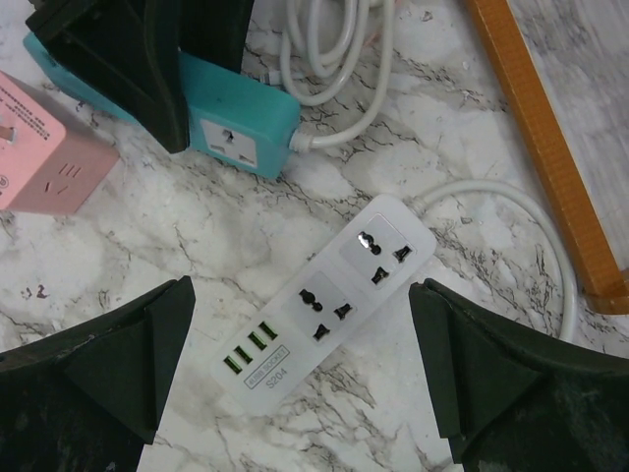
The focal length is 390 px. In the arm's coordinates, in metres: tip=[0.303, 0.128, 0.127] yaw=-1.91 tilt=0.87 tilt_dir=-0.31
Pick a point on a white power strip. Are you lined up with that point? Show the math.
White power strip: pixel (383, 246)
Where the gripper would land, going straight down: (313, 271)
Offset right in the image ~ 0.042 m
Offset up in the image ~ 0.015 m
Image right, in the arm's axes = (cos(yaw), sin(yaw)) = (cos(-1.91), sin(-1.91)) = (-0.333, -0.943)
Image up, in the arm's axes = (-sin(yaw), cos(yaw)) = (0.943, -0.333)
Move = offset right * image right + offset up * image up = 0.042 * (-0.333, -0.943) + 0.015 * (0.943, -0.333) = (0.000, -0.045) m
Goal = tip + move = (0.303, 0.128) + (0.000, -0.045) = (0.303, 0.083) m
Length of the move = sqrt(0.000**2 + (-0.045)**2) = 0.045 m
Lined up (within 0.02 m)? 0.045 >= 0.02, so no
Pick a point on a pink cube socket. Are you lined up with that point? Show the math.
Pink cube socket: pixel (53, 162)
Where the gripper would land, going straight down: (313, 271)
Offset right in the image ~ -0.146 m
Offset up in the image ~ 0.065 m
Image right, in the arm's axes = (cos(yaw), sin(yaw)) = (cos(-1.91), sin(-1.91)) = (-0.333, -0.943)
Image up, in the arm's axes = (-sin(yaw), cos(yaw)) = (0.943, -0.333)
Move = offset right * image right + offset up * image up = -0.146 * (-0.333, -0.943) + 0.065 * (0.943, -0.333) = (0.110, 0.116) m
Goal = tip + move = (0.303, 0.128) + (0.110, 0.116) = (0.413, 0.244) m
Length of the move = sqrt(0.110**2 + 0.116**2) = 0.160 m
Lined up (within 0.02 m)? 0.160 >= 0.02, so no
